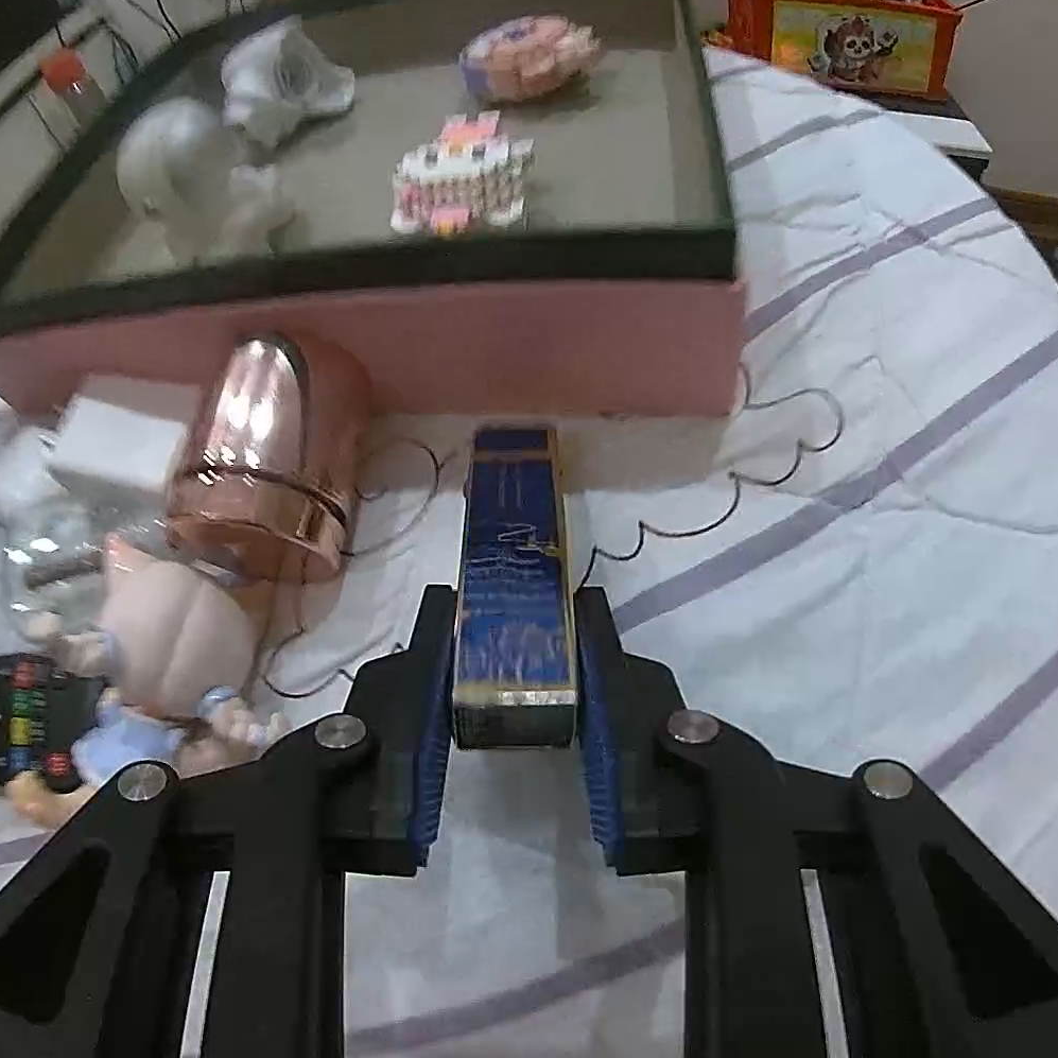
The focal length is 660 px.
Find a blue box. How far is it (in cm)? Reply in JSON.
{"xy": [515, 567], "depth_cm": 11.0}
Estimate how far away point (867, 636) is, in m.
0.124
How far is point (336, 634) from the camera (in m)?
0.150
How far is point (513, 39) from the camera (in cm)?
24.5
